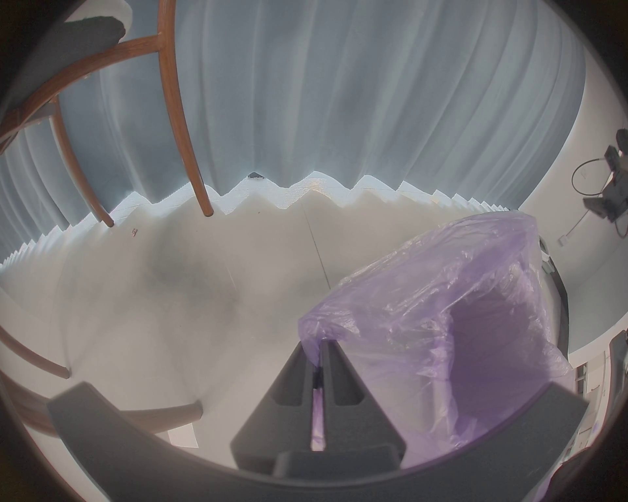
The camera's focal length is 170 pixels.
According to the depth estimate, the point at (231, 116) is 288 mm from the camera.
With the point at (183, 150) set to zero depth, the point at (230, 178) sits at 151 mm.
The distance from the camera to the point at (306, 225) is 433 mm.
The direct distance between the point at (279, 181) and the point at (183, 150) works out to 250 mm.
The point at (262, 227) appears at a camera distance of 403 mm.
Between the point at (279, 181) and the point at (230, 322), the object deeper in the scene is the point at (279, 181).
